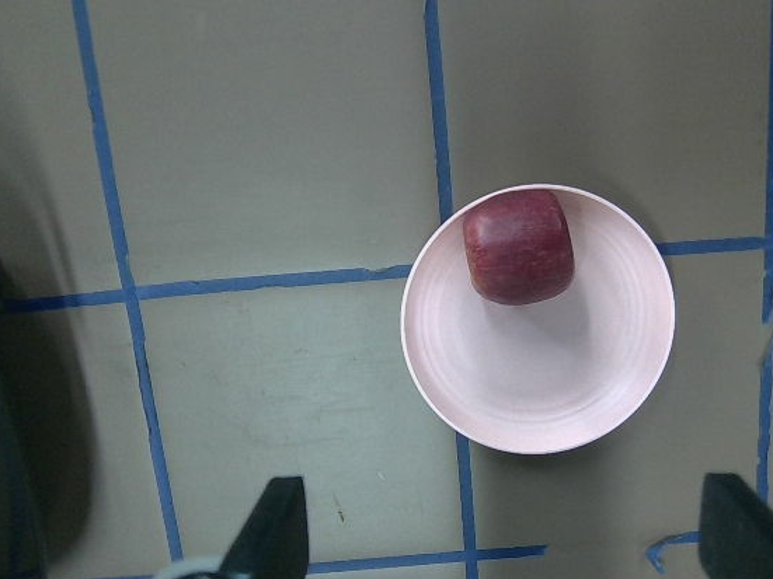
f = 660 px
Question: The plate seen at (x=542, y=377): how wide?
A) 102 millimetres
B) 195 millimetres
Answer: B)

